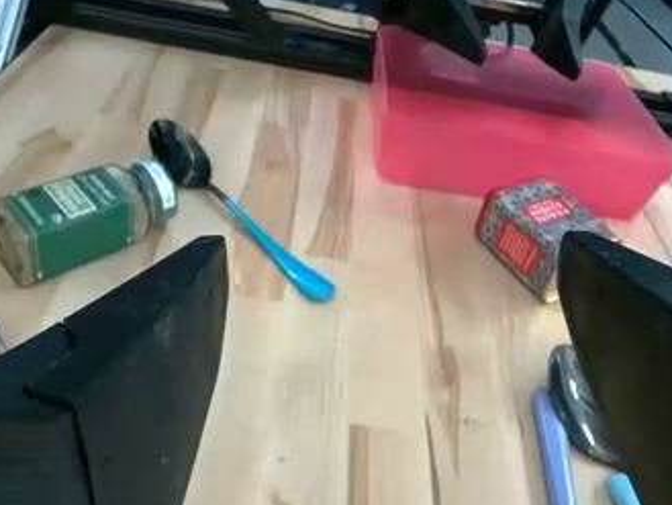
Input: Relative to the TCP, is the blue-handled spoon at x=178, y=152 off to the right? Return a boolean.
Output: False
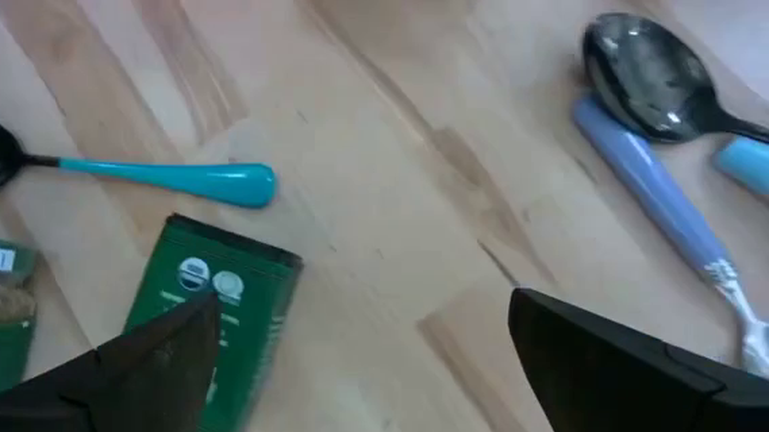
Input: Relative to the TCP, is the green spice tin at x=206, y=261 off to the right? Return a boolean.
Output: False
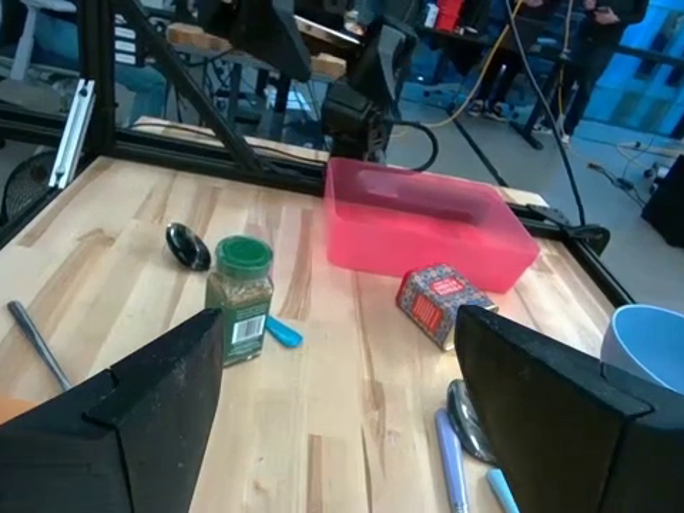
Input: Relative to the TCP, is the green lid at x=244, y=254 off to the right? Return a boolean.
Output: False
